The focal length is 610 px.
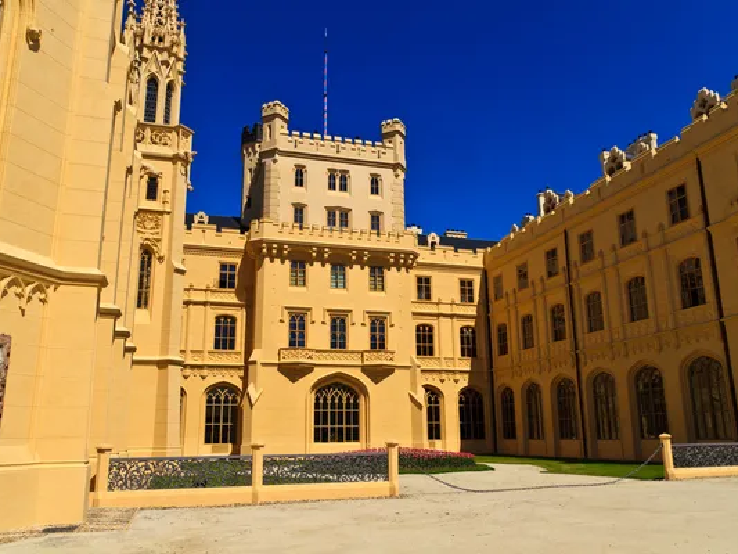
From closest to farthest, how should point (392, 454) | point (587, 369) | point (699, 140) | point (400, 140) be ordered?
1. point (392, 454)
2. point (699, 140)
3. point (587, 369)
4. point (400, 140)

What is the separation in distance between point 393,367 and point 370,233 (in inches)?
302

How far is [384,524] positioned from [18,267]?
26.9 ft

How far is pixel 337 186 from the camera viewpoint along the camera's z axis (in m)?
37.3

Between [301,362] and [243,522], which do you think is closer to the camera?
[243,522]

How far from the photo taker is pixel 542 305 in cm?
3286

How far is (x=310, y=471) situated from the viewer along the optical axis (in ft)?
50.3

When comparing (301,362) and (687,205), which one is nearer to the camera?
(687,205)

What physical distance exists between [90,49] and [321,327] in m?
21.2

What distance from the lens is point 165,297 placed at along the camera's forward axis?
27.7 meters

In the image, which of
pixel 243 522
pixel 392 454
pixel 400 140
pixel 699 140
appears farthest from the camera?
pixel 400 140

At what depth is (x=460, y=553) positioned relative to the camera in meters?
8.37

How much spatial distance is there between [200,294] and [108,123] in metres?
21.0

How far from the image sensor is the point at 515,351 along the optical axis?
3491cm

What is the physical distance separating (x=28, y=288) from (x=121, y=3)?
8.63 m

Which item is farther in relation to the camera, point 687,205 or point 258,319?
point 258,319

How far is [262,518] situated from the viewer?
1183cm

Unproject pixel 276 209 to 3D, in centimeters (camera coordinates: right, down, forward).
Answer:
(-544, -394, 3548)

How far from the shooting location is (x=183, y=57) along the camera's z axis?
105ft

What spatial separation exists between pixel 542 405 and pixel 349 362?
10515 mm

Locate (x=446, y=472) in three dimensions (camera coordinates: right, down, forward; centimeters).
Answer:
(286, 725, 2248)

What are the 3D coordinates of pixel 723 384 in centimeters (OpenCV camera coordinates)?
(1308, 396, 2259)

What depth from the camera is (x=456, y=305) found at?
3762cm
